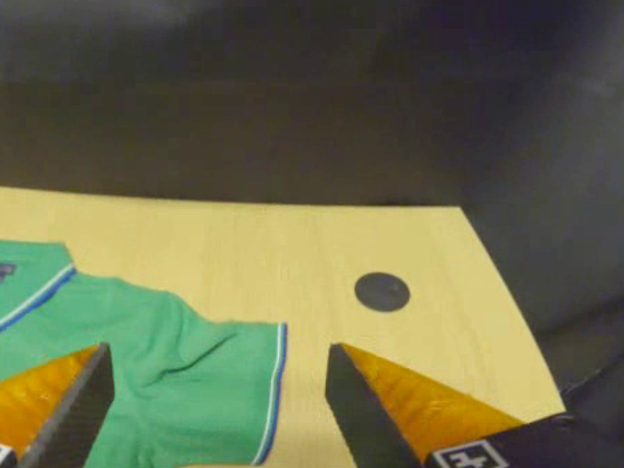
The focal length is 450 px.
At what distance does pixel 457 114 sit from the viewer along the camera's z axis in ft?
1.35

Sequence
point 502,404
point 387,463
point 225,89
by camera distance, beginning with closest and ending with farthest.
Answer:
point 387,463 < point 502,404 < point 225,89

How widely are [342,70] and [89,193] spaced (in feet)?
1.11

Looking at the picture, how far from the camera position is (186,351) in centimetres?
33.9

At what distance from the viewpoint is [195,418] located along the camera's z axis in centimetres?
29.0

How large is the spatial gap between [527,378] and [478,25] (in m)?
0.35

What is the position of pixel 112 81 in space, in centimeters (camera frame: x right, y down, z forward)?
(-18.1, -15.7, 34.9)

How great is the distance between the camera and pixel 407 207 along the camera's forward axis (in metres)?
0.54

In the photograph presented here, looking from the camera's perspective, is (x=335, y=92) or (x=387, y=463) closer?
(x=387, y=463)

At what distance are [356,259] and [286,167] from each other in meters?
0.13

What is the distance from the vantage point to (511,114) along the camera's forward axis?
0.41 m

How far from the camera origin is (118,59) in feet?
1.09

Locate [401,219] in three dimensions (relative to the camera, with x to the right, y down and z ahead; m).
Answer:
(0.107, -0.017, 0.516)

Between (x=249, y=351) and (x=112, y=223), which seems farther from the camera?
(x=112, y=223)

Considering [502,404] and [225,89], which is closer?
[502,404]

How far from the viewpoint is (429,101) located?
399 millimetres

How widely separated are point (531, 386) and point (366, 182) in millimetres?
310

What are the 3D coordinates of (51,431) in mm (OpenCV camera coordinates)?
(-59, 60, 85)

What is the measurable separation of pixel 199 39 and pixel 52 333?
31.2 cm

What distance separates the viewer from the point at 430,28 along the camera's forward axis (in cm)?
32.9

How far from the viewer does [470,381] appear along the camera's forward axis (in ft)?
1.11

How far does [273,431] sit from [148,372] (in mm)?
110

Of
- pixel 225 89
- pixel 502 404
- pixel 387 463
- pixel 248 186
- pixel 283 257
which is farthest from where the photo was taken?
pixel 248 186
